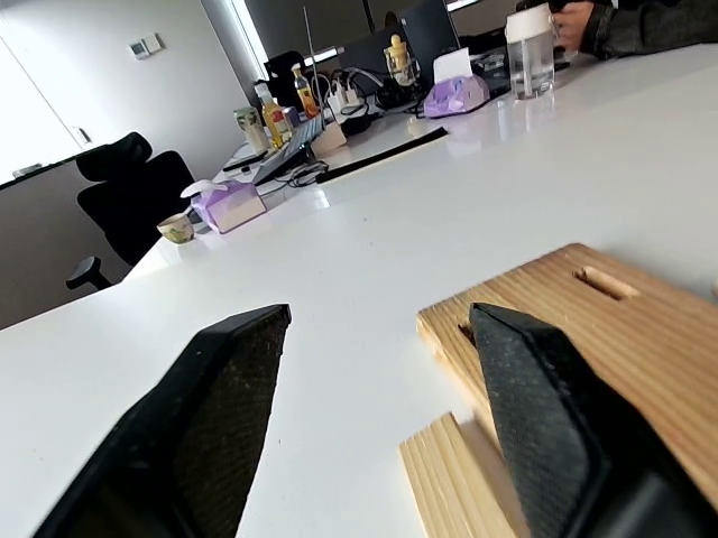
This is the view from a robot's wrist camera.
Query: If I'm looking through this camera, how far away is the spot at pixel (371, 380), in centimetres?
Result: Depth: 24.2 cm.
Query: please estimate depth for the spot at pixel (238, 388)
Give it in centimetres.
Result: I'd say 6.9 cm.
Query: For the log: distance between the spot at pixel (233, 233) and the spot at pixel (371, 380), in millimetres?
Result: Around 470 mm, point to point.
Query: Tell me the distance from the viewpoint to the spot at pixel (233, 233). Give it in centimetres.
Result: Around 60.8 cm.
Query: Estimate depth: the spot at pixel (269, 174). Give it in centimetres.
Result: Roughly 81.6 cm.
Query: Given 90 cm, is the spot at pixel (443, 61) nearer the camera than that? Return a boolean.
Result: True
